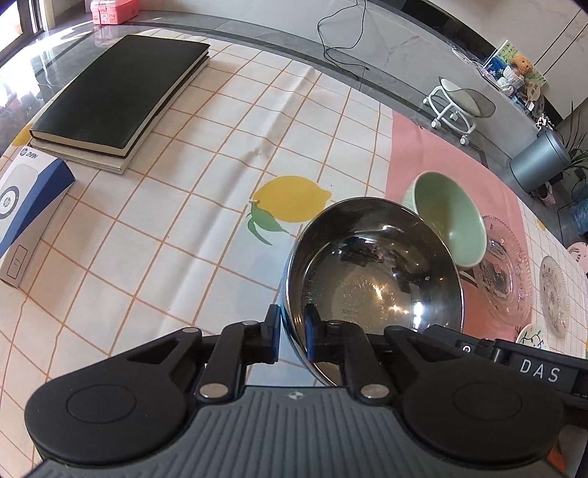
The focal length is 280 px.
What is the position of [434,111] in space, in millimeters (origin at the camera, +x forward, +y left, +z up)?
(1043, -650, 619)

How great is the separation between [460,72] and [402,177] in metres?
1.30

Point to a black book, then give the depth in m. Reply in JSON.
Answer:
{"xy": [117, 96], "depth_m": 0.204}

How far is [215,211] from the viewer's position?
0.21 metres

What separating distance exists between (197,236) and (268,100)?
181 millimetres

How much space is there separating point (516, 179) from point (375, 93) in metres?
1.02

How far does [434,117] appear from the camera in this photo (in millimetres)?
1119

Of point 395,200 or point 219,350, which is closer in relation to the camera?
point 219,350

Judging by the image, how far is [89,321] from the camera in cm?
15.4

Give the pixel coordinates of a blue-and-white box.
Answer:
(26, 209)

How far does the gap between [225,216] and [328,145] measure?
0.14 meters

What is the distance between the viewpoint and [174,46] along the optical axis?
0.25m

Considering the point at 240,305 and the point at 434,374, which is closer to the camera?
the point at 434,374

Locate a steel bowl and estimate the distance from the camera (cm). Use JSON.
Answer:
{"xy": [374, 279], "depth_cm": 18.6}

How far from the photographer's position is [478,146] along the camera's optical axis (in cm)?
117.2

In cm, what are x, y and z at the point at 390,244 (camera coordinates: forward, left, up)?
(18.5, -6.7, 0.1)

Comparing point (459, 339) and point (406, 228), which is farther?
point (406, 228)

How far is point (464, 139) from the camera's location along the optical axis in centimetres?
108.2

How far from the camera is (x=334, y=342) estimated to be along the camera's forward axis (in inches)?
3.82

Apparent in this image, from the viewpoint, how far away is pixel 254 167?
239mm
